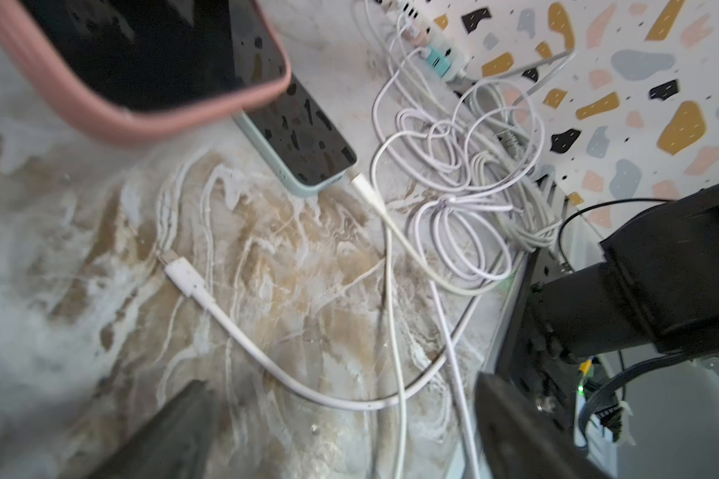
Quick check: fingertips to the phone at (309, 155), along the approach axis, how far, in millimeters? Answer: roughly 148 millimetres
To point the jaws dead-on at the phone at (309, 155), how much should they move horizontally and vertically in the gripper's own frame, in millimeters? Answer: left: 25 millimetres; up: 29 millimetres
